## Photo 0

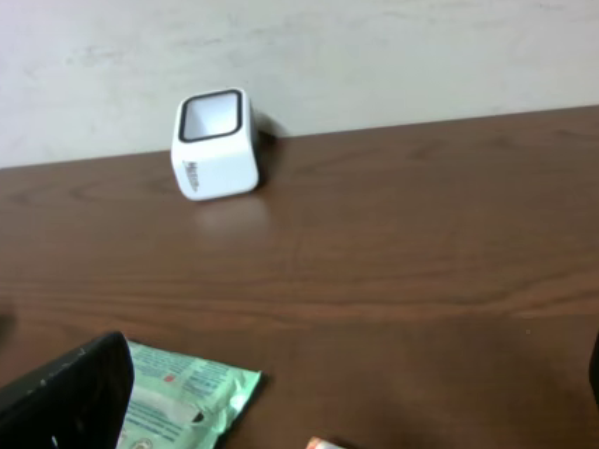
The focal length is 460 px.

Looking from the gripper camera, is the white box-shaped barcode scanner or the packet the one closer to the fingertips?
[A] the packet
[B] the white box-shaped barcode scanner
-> A
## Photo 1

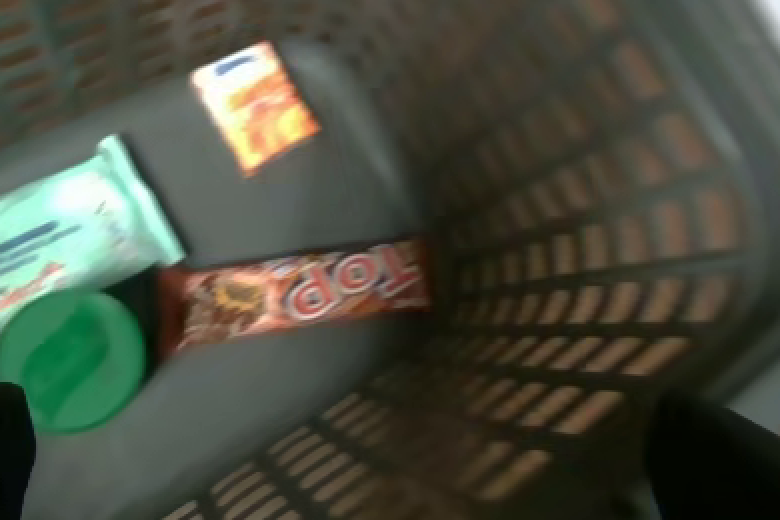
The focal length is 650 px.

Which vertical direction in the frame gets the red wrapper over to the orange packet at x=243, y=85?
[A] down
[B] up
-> B
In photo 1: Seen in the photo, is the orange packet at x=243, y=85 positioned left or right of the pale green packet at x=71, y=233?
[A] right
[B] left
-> A
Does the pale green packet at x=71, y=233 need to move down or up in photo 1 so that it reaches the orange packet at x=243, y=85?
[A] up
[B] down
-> A
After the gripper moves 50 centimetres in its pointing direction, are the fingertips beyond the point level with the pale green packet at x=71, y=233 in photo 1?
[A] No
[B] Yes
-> B
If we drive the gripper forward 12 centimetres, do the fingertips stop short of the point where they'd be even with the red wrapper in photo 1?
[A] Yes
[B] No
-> A
